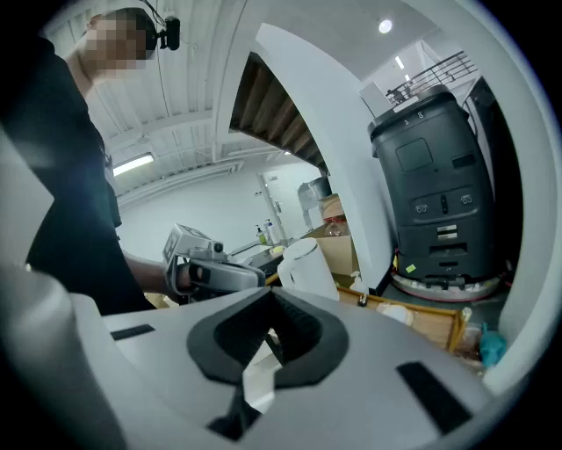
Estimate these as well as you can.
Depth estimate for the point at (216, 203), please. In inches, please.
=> Approximately 105.5 inches.
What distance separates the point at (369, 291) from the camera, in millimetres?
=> Roughly 690 millimetres from the viewpoint.
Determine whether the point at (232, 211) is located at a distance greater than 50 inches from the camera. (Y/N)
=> Y
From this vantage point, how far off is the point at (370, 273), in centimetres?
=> Looks like 67.5 centimetres.
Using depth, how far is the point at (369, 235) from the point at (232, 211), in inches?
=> Roughly 103.7 inches in a straight line.
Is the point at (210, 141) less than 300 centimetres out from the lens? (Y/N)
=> Y
